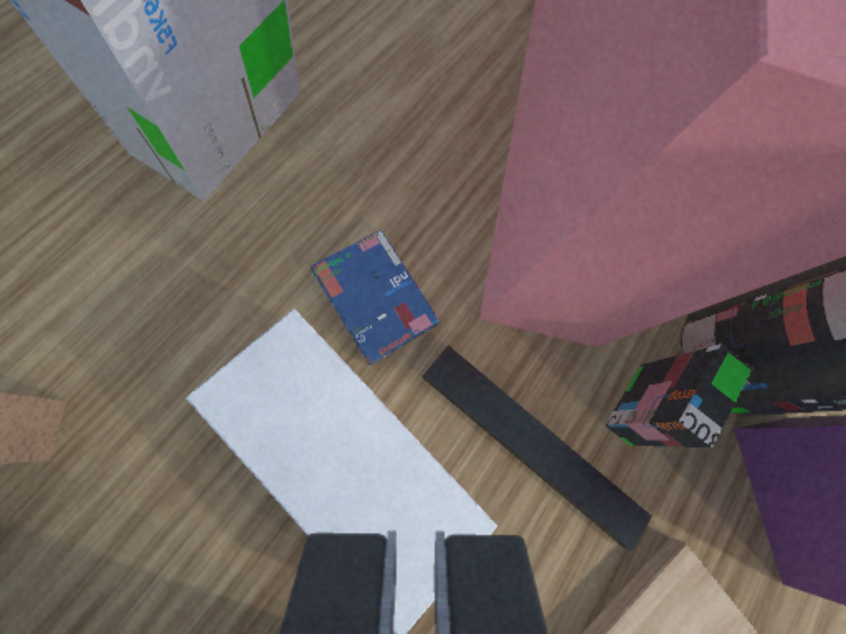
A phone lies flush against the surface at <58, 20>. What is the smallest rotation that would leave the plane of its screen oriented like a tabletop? 90 degrees
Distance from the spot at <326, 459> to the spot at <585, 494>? 12.4cm
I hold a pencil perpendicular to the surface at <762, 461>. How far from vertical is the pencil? 90 degrees
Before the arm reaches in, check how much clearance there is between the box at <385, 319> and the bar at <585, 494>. 1.2cm
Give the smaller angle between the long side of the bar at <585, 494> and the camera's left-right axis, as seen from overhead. 39 degrees
